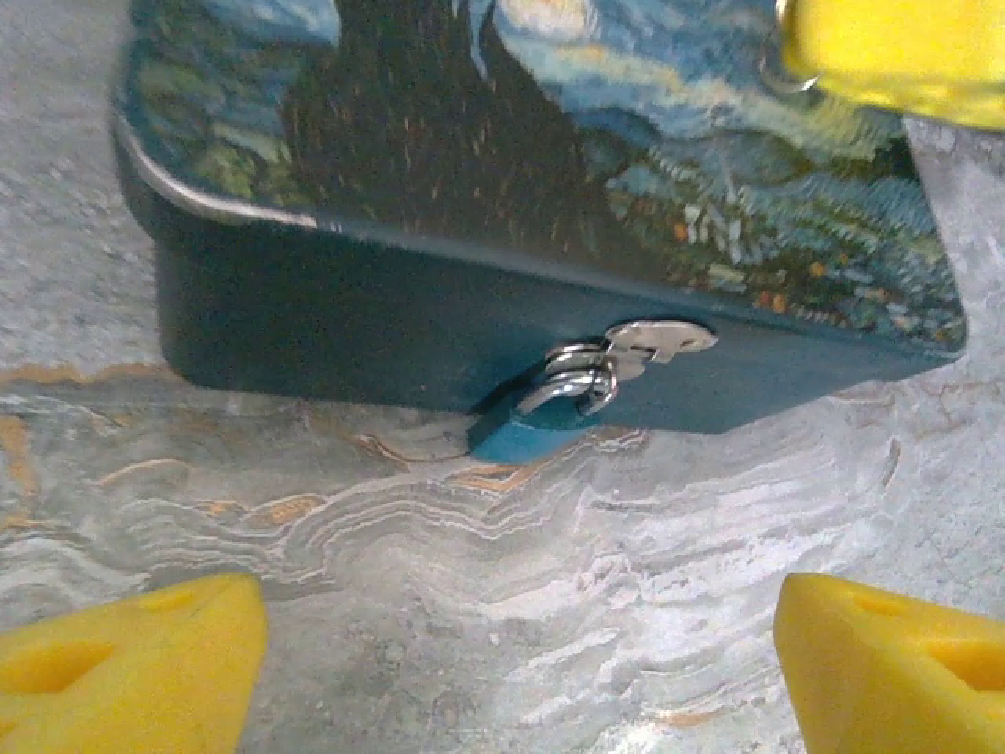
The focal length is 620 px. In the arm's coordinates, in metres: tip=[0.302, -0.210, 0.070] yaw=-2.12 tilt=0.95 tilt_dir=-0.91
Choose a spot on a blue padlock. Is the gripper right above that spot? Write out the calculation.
Blue padlock: pixel (542, 420)
Going straight down, the gripper lands at: (412, 623)
Error right in the image ~ 0.021 m
Error up in the image ~ 0.043 m
Image right, in the arm's axes = (cos(yaw), sin(yaw)) = (cos(-2.12), sin(-2.12)) = (-0.522, -0.853)
Image up, in the arm's axes = (-sin(yaw), cos(yaw)) = (0.853, -0.522)
Move = error right * image right + error up * image up = 0.021 * (-0.522, -0.853) + 0.043 * (0.853, -0.522) = (0.026, -0.040) m
New position = tip + move = (0.302, -0.210) + (0.026, -0.040) = (0.328, -0.250) m
Distance to move = sqrt(0.026**2 + (-0.040)**2) = 0.048 m
Lined up (within 0.02 m)? 0.048 >= 0.02, so no
